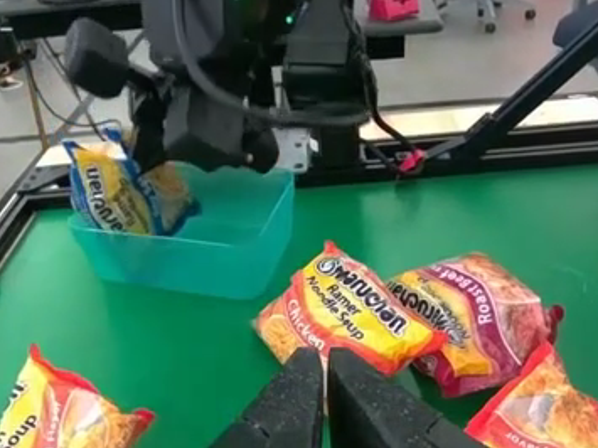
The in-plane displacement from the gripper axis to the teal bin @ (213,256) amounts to 6.2 cm to the left and 8.5 cm down.
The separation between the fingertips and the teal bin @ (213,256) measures 35.0 cm.
